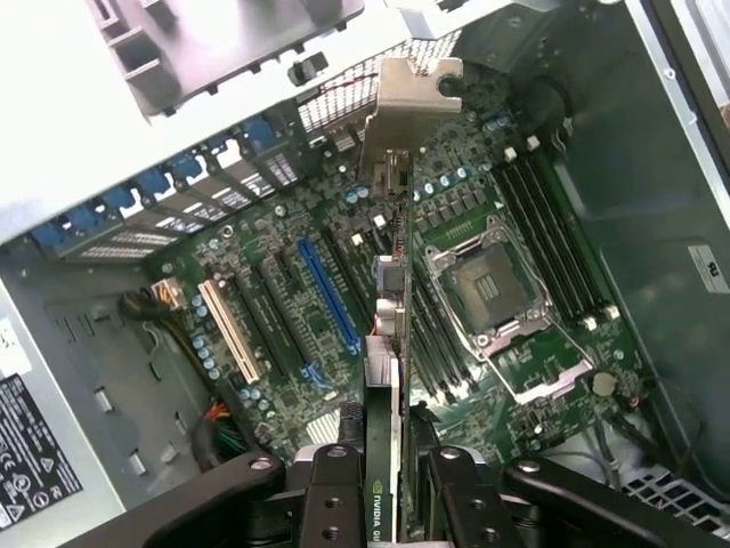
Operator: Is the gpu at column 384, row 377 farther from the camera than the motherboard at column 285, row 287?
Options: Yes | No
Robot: No
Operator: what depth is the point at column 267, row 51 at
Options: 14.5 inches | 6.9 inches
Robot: 14.5 inches
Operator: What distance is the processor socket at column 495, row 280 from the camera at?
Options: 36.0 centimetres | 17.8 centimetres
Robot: 36.0 centimetres
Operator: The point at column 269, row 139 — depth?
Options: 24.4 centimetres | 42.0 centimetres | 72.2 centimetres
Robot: 24.4 centimetres
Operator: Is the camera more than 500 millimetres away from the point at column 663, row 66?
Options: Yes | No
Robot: No
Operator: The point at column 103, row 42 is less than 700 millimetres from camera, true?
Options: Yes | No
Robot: Yes
